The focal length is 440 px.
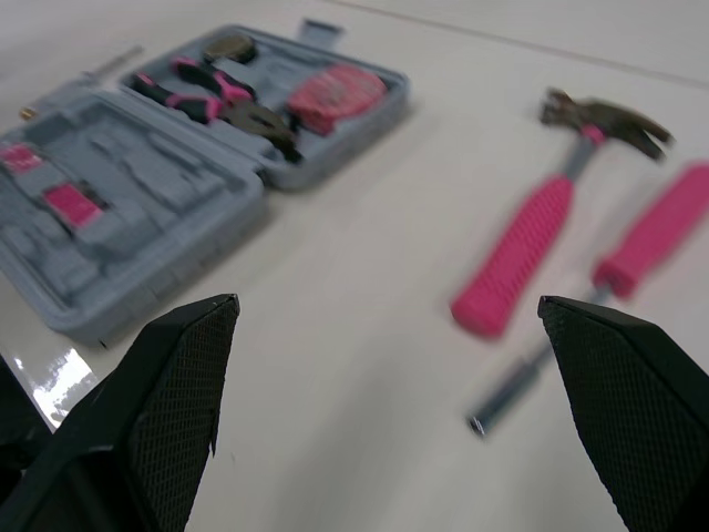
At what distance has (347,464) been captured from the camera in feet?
0.447

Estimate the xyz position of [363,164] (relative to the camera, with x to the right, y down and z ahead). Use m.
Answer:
(0.005, -0.055, 0.239)

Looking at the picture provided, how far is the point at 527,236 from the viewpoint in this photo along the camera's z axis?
0.591 feet

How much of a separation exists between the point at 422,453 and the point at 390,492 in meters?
0.016

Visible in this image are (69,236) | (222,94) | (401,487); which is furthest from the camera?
(222,94)

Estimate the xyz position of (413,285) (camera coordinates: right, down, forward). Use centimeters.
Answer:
(2.5, 0.8, 18.3)

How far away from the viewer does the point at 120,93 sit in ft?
1.030

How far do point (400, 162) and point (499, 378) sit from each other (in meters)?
0.130

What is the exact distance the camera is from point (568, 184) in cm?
20.0

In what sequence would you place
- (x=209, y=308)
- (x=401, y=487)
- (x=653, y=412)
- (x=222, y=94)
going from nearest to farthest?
(x=653, y=412) < (x=209, y=308) < (x=401, y=487) < (x=222, y=94)

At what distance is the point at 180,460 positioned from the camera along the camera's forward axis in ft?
0.221

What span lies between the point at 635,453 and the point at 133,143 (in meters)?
0.285

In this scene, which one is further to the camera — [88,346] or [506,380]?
[88,346]

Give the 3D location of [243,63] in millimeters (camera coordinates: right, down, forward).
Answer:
(-87, -157, 337)

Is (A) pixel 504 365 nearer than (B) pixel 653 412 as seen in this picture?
No

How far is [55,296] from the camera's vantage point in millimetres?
182

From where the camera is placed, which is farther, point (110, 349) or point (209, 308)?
point (110, 349)

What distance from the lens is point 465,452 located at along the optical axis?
136 mm

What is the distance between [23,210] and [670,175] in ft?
1.070

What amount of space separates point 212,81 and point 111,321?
0.659ft

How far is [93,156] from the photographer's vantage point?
0.260 m

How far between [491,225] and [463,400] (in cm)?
8.7

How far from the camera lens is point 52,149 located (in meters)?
0.275
